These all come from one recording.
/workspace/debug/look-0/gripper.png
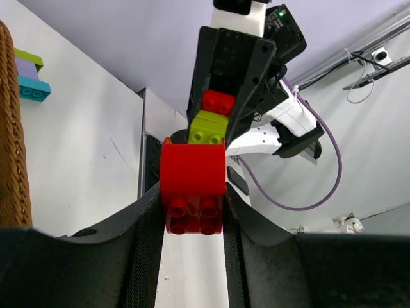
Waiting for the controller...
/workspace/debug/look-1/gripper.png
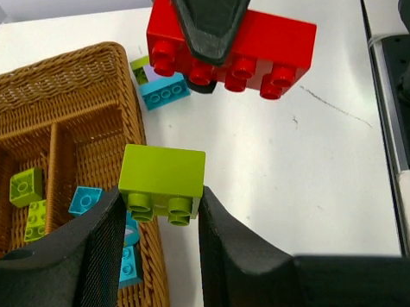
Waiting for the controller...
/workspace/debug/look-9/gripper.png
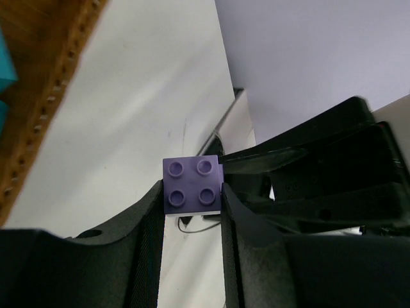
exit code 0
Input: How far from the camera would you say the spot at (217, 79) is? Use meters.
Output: 0.563
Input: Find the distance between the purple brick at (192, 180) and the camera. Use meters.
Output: 0.131
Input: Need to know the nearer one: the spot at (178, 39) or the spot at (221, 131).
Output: spot at (178, 39)
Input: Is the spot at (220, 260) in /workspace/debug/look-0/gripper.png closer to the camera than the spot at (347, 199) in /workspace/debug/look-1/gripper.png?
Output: Nope.
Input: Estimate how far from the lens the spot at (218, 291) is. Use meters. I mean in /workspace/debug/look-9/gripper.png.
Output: 0.734
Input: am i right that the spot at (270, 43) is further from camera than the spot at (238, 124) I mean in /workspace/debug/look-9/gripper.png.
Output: Nope.
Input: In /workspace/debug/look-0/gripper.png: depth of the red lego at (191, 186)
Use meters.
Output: 0.114
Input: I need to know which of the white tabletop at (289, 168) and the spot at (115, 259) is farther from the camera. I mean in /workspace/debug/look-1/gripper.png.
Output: white tabletop at (289, 168)
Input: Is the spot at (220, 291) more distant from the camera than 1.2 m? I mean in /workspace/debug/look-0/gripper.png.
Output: Nope.
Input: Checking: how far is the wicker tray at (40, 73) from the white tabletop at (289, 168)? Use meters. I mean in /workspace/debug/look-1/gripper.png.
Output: 0.373
